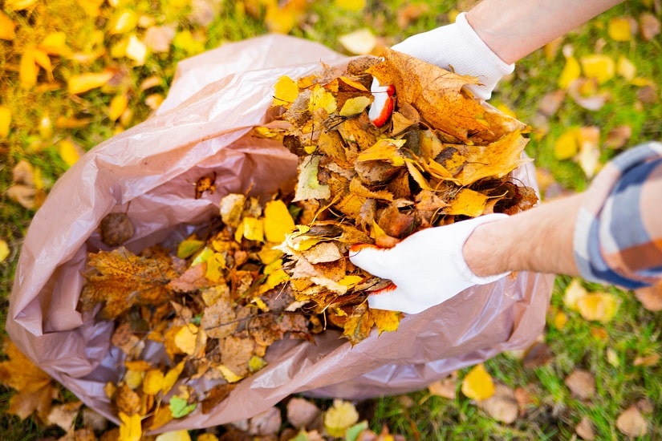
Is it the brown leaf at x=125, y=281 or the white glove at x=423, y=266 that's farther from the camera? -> The brown leaf
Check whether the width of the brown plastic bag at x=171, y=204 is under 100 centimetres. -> Yes
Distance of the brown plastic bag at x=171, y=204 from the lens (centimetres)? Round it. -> 81 centimetres
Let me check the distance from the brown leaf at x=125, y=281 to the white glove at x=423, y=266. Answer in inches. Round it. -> 16 inches
